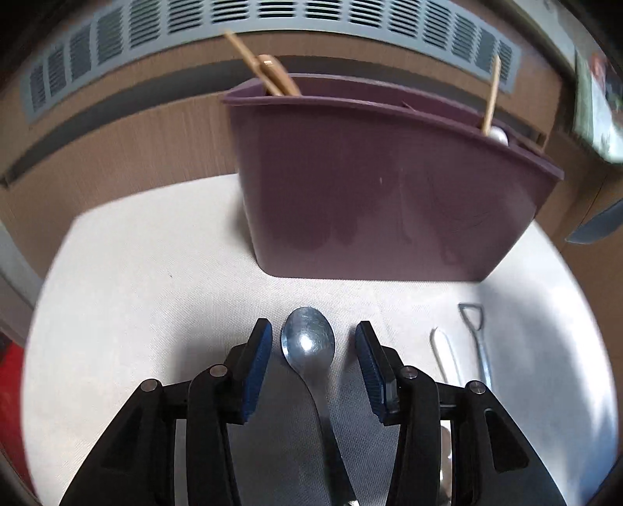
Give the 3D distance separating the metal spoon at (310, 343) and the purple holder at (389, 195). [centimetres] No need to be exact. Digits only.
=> 8
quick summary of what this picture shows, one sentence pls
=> A black two-finger gripper with blue pads is positioned around a metal spoon on a white surface, with a purple bin holding wooden-handled utensils behind it.
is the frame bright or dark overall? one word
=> Bright
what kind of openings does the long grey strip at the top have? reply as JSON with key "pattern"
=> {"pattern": "slotted vents"}
